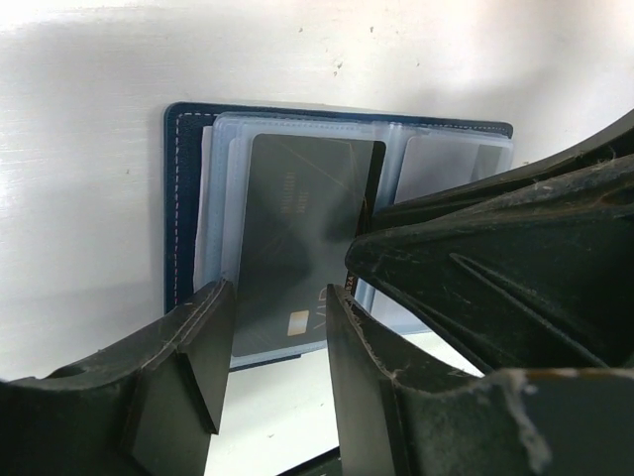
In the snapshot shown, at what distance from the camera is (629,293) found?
0.390 ft

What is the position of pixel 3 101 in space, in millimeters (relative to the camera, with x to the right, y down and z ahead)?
(-82, -35, 106)

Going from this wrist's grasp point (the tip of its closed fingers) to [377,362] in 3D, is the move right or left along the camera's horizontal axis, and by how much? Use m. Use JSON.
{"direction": "right", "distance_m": 0.025}

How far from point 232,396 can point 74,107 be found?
0.424 feet

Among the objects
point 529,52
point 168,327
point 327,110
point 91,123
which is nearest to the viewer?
point 168,327

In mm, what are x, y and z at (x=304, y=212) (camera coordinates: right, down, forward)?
(-5, -9, 159)

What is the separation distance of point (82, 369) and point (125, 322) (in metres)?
0.080

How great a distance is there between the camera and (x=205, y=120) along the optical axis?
5.26 inches

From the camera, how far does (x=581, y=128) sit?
9.39 inches

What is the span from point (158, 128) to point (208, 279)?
54 mm

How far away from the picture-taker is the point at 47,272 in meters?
0.127

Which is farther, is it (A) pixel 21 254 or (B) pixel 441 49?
(B) pixel 441 49

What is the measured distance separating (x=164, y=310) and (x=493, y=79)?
168 mm

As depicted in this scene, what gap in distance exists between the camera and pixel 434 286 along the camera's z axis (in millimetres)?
142

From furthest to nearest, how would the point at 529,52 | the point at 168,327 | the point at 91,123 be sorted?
1. the point at 529,52
2. the point at 91,123
3. the point at 168,327

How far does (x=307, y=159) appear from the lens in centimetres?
15.1

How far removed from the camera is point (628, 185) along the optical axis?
0.114 meters

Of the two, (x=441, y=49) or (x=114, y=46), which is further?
(x=441, y=49)

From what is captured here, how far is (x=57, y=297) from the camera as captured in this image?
0.430ft

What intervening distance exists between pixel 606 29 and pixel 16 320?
284mm

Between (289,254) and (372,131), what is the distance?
2.19 inches

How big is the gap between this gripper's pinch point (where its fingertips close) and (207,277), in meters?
0.026

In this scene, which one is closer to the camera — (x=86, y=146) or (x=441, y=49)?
(x=86, y=146)

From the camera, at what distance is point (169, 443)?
0.248ft

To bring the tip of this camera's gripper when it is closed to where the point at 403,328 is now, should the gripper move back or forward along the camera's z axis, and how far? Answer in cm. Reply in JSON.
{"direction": "forward", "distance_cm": 7.1}

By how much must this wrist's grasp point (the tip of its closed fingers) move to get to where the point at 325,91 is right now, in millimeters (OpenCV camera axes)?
(17, -70, 5)

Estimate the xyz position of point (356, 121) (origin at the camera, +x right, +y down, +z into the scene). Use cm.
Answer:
(1.4, -4.3, 16.1)
